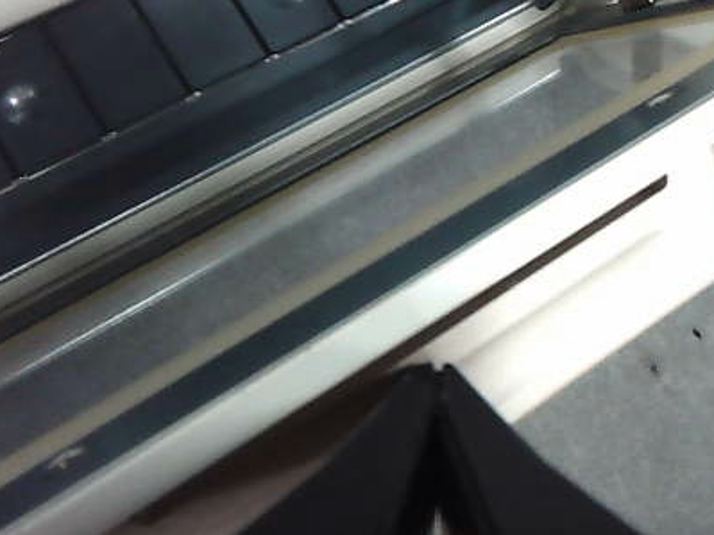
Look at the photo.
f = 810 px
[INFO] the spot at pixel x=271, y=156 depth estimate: 11 in
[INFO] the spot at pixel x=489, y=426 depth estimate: 4 in
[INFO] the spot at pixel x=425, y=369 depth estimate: 5 in
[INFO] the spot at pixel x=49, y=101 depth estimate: 10 in
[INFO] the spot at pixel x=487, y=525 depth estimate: 3 in
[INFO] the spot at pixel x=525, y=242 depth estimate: 5 in
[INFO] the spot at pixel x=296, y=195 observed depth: 11 in
